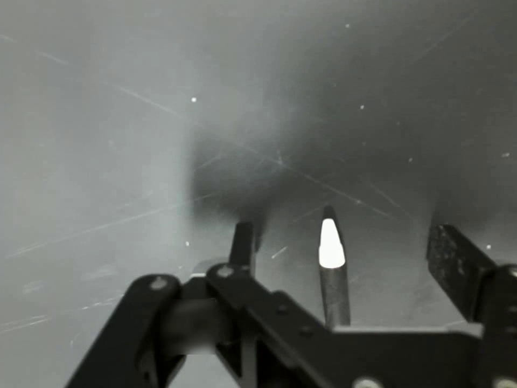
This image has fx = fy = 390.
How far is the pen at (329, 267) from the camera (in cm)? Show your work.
Real size ≈ 1.2 cm
Endpoints: (319, 268), (346, 266)
Size in the image = √((346 − 319)² + (268 − 266)²) = 27 px
Depth = focal length × real size ÷ size in the image = 390 × 1.2 ÷ 27 = 17.3 cm
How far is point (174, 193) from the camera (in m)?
0.17
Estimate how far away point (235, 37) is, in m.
0.15
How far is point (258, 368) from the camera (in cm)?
10.2
